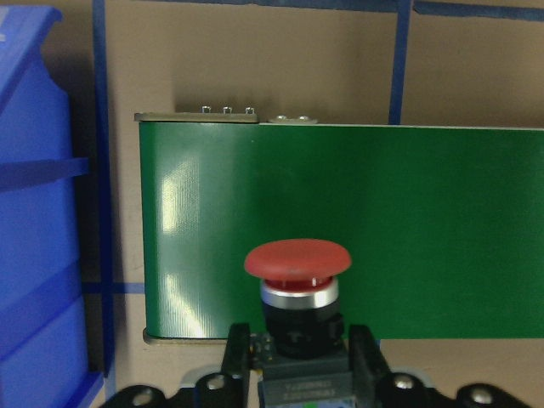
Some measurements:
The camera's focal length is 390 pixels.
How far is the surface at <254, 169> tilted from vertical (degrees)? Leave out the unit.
89
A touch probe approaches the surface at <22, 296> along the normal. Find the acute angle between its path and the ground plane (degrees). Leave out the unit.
3
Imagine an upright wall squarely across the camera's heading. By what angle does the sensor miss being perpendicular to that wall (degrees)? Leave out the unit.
10
